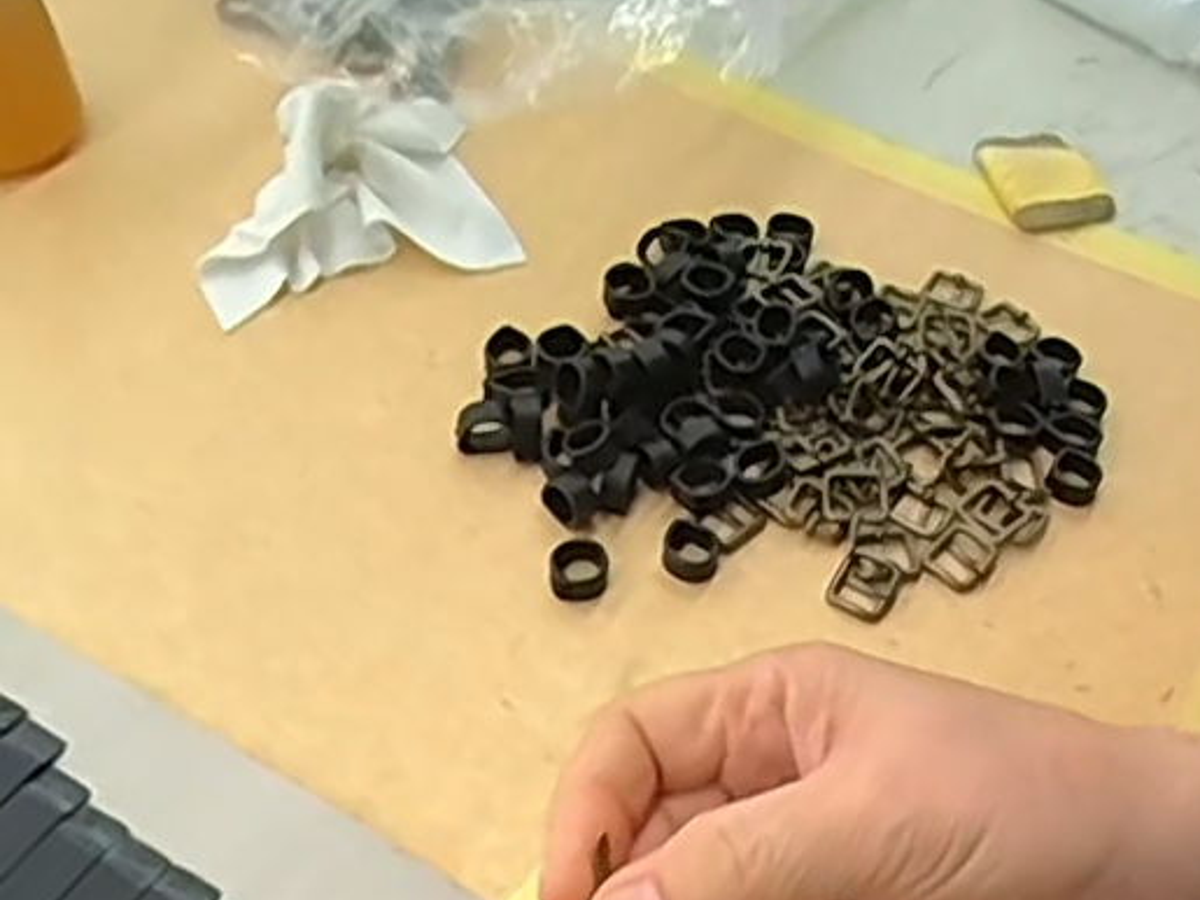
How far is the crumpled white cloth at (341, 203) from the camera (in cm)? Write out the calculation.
Endpoints: (199, 289), (505, 219)
True span ≈ 11.4 cm
Apparent span = √((505 − 199)² + (289 − 219)²) = 314 px
Focal length ≈ 1370 px
Distance from the camera = focal length × true span ÷ apparent span = 1370 × 11.4 ÷ 314 = 49.7 cm
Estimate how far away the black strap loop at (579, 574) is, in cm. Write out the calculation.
Endpoints: (579, 537), (579, 603)
True span ≈ 2.0 cm
Apparent span = 603 − 537 = 66 px
Distance from the camera = focal length × true span ÷ apparent span = 1370 × 2.0 ÷ 66 = 41.5 cm
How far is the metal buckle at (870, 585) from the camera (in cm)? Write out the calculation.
Endpoints: (834, 573), (894, 603)
True span ≈ 2.1 cm
Apparent span = √((894 − 834)² + (603 − 573)²) = 67 px
Distance from the camera = focal length × true span ÷ apparent span = 1370 × 2.1 ÷ 67 = 42.9 cm
